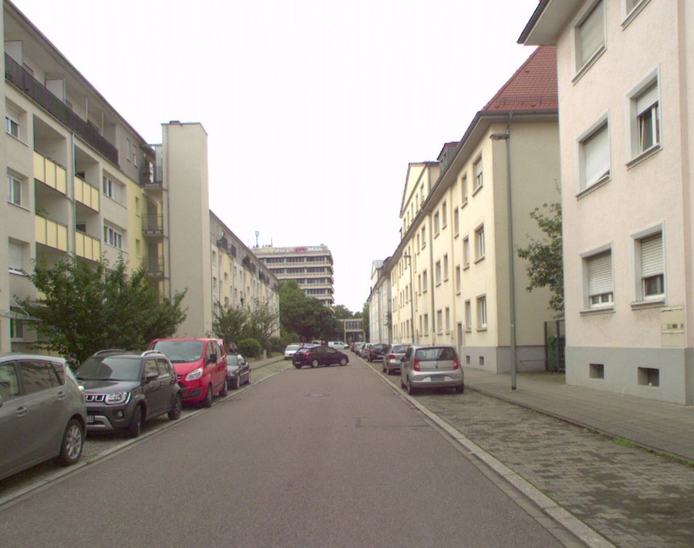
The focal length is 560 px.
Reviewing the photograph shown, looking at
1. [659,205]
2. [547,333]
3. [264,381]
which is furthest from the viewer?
[264,381]

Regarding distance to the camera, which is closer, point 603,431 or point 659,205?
point 603,431

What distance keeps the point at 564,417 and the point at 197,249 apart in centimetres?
3097

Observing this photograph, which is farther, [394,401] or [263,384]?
[263,384]

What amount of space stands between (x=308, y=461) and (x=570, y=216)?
11846 millimetres

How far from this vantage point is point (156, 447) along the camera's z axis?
8.72 meters

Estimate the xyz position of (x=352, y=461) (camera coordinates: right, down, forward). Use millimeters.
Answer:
(66, 2389, 6999)

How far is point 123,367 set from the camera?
12.7 m

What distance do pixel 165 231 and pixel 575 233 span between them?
93.6 feet

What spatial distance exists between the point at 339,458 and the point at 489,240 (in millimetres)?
18035

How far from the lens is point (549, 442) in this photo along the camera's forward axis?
8.03 meters

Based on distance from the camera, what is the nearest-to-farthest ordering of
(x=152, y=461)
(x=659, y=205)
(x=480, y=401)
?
(x=152, y=461), (x=659, y=205), (x=480, y=401)

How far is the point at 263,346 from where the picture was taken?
60212mm

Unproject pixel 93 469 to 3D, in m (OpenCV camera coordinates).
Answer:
(-3.38, 2.58, 7.15)

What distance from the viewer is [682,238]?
10769 millimetres

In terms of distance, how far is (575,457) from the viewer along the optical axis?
695 centimetres

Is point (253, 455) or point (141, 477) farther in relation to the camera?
point (253, 455)

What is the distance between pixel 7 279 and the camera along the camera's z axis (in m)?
15.1

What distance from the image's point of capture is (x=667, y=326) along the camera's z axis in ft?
36.5

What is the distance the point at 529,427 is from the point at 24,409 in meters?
7.77

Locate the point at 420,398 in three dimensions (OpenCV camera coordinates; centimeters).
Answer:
(198, 335, 1490)

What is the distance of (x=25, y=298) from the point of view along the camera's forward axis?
75.7ft

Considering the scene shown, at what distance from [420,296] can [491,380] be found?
2374cm
